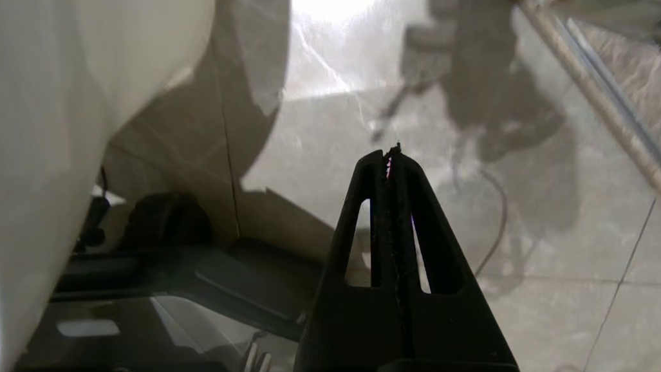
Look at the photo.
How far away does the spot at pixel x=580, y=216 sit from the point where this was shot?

Roughly 21.6 inches.

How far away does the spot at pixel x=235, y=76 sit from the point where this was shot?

Roughly 20.4 inches.

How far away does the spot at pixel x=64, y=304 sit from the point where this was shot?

Roughly 16.4 inches.

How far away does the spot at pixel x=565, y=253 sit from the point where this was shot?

Roughly 22.8 inches.

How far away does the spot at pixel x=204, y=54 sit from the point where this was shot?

Roughly 20.0 inches.

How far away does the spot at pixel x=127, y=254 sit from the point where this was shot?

Roughly 18.3 inches.

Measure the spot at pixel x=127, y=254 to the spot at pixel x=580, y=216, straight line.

Roughly 22.8 inches.

